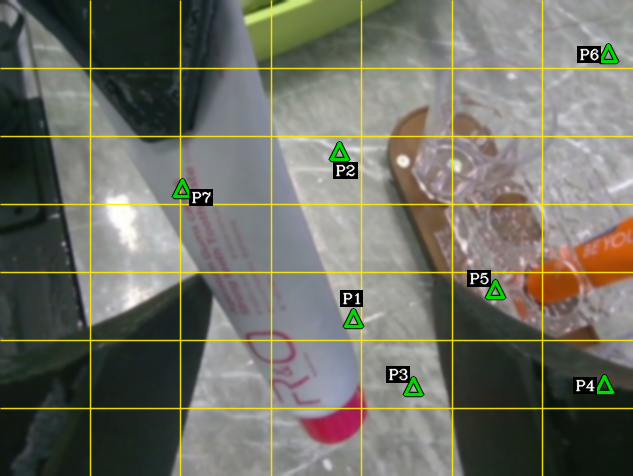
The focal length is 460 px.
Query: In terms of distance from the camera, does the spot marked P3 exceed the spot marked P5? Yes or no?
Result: yes
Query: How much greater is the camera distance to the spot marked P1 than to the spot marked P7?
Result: 24.1 cm
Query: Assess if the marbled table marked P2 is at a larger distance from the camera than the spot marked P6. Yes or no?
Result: no
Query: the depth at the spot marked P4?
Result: 6.0 cm
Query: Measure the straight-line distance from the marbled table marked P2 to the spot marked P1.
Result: 14.8 cm
